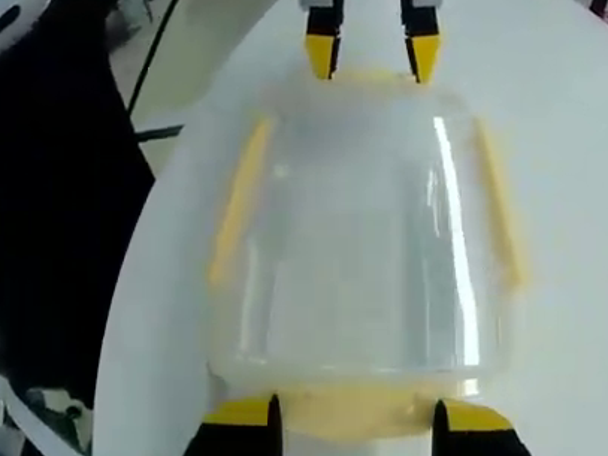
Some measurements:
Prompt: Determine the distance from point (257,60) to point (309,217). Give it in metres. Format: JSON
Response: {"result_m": 0.297}

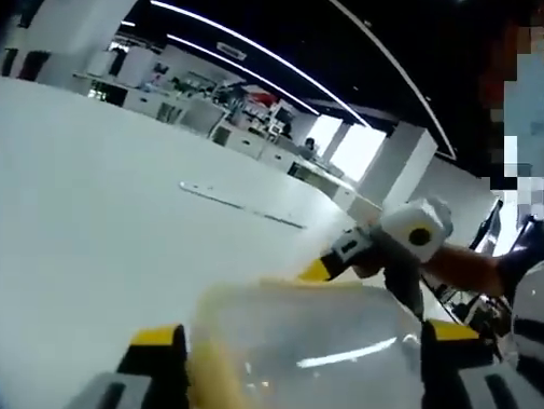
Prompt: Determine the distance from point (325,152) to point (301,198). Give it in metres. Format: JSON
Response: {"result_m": 5.108}

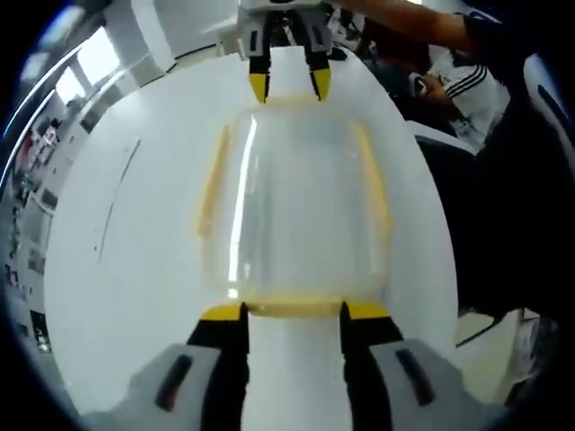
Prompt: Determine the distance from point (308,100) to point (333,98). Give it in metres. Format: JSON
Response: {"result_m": 0.051}

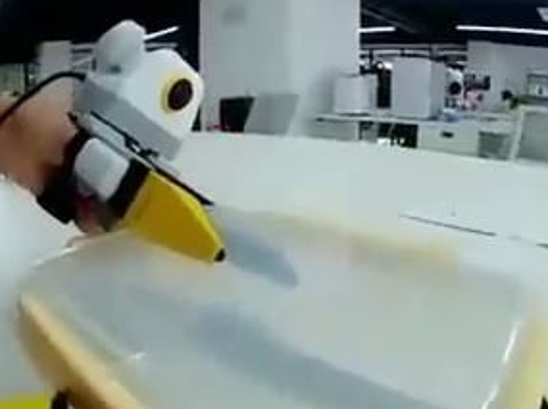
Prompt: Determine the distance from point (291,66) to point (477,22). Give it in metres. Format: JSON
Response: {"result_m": 3.870}

